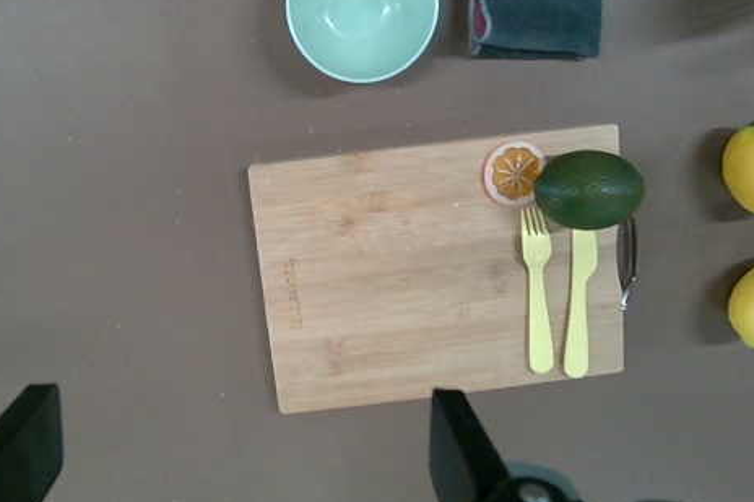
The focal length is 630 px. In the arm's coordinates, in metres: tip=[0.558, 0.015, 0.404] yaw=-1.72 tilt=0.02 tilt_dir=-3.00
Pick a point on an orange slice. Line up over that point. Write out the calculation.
Orange slice: pixel (514, 163)
Going straight down, the gripper lands at: (273, 181)
Offset right in the image ~ 0.210 m
Offset up in the image ~ 0.013 m
Image right, in the arm's axes = (cos(yaw), sin(yaw)) = (cos(-1.72), sin(-1.72)) = (-0.149, -0.989)
Image up, in the arm's axes = (-sin(yaw), cos(yaw)) = (0.989, -0.149)
Move = offset right * image right + offset up * image up = 0.210 * (-0.149, -0.989) + 0.013 * (0.989, -0.149) = (-0.018, -0.210) m
New position = tip + move = (0.558, 0.015) + (-0.018, -0.210) = (0.540, -0.195) m
Length of the move = sqrt((-0.018)**2 + (-0.210)**2) = 0.211 m
Lined up already (within 0.02 m)? 0.211 >= 0.02, so no
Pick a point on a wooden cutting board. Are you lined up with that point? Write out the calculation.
Wooden cutting board: pixel (395, 276)
Going straight down, the gripper lands at: (273, 181)
Offset right in the image ~ 0.109 m
Offset up in the image ~ -0.090 m
Image right, in the arm's axes = (cos(yaw), sin(yaw)) = (cos(-1.72), sin(-1.72)) = (-0.149, -0.989)
Image up, in the arm's axes = (-sin(yaw), cos(yaw)) = (0.989, -0.149)
Move = offset right * image right + offset up * image up = 0.109 * (-0.149, -0.989) + (-0.090) * (0.989, -0.149) = (-0.105, -0.094) m
New position = tip + move = (0.558, 0.015) + (-0.105, -0.094) = (0.453, -0.079) m
Length of the move = sqrt((-0.105)**2 + (-0.094)**2) = 0.141 m
Lined up (within 0.02 m)? 0.141 >= 0.02, so no
